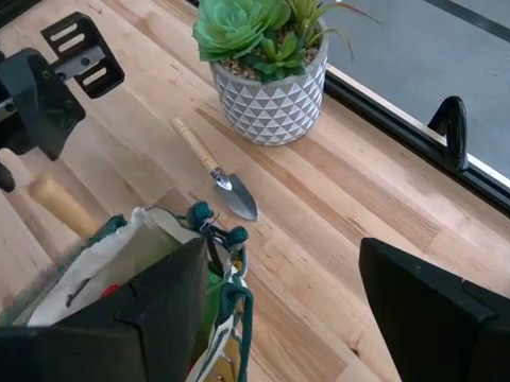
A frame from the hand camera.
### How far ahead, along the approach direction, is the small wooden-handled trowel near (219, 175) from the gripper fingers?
32.3 centimetres.

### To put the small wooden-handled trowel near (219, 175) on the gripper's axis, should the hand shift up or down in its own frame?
Down.

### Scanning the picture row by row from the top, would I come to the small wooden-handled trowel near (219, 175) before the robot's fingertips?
Yes.

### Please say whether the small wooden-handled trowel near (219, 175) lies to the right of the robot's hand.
No.

